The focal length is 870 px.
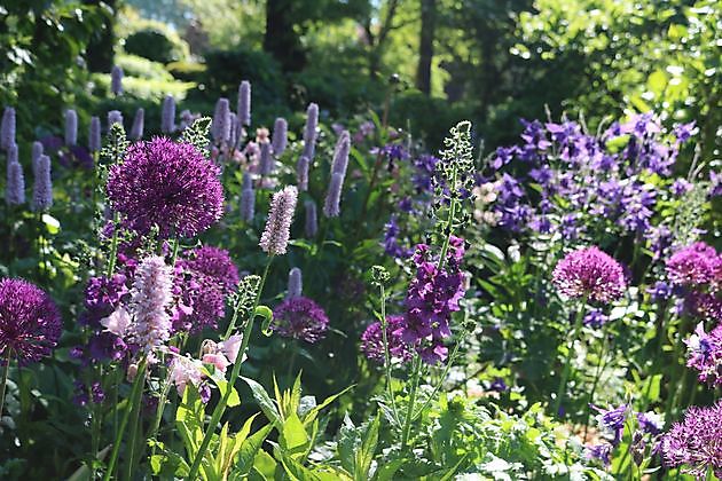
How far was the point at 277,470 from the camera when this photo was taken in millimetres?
2268

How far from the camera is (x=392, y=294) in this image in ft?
13.1

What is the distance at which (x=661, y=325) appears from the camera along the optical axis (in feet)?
14.0

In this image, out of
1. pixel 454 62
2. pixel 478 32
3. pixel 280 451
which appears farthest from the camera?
pixel 454 62

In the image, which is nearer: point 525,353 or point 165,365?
point 165,365

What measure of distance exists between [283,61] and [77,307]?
53.9ft

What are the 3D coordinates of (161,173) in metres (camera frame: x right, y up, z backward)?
(-0.43, 0.15, -1.89)

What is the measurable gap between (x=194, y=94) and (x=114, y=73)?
842cm

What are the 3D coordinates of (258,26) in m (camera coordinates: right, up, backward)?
(-3.33, 6.94, -28.16)

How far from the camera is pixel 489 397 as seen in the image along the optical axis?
3.87 meters

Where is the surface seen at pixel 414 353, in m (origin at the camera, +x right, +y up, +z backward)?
(0.15, -0.31, -2.41)

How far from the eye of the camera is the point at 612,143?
206 inches

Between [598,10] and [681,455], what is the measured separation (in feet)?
18.2

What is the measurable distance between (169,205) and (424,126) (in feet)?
37.3

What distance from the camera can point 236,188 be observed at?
4.40m

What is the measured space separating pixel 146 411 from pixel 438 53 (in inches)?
1019

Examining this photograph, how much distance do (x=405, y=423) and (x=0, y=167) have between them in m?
3.57

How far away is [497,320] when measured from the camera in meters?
4.11

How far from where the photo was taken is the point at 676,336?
4.12 meters

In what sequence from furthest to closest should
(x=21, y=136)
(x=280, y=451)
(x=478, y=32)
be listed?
(x=478, y=32) → (x=21, y=136) → (x=280, y=451)

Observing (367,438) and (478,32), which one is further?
(478,32)

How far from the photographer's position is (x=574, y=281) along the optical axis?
3.01m

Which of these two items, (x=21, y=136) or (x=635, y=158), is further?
(x=21, y=136)
